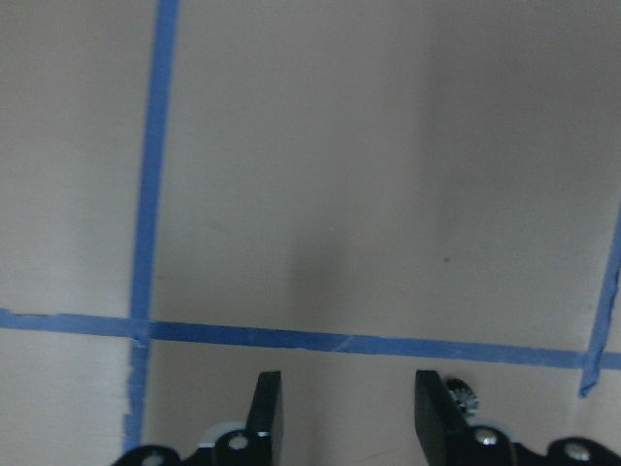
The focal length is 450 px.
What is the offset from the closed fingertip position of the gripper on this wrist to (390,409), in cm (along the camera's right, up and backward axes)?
(2.9, -3.7, -8.3)

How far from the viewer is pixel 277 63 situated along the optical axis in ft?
0.705

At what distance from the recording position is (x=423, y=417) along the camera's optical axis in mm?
142

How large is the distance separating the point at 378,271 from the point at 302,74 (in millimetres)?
105

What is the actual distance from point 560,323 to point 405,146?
12.9 cm

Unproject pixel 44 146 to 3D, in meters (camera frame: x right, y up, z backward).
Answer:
(-0.128, 0.042, -0.213)

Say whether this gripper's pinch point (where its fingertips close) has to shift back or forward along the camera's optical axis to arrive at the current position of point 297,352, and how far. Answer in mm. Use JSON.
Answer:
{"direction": "forward", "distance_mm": 75}

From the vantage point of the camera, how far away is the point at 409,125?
223mm

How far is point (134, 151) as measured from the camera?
0.709ft

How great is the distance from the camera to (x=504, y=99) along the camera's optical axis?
22.4 centimetres

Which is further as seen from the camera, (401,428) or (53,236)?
(401,428)

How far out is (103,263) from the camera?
222 mm

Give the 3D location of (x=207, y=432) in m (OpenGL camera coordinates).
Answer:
(-0.052, -0.098, -0.222)

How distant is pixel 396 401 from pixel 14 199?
21.8cm

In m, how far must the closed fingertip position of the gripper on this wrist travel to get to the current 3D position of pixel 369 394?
0.088

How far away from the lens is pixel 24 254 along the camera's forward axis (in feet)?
0.719

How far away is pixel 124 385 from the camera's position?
0.231 meters

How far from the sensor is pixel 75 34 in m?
0.207

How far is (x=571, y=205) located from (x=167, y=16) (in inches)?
8.70

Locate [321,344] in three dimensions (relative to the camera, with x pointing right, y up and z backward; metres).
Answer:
(0.004, -0.057, -0.235)

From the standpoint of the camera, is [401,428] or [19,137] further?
[401,428]

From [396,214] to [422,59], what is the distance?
0.076 metres

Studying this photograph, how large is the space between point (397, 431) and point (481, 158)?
15.2 cm

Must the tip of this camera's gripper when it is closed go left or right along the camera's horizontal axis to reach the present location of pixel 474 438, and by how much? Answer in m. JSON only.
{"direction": "right", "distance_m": 0.027}
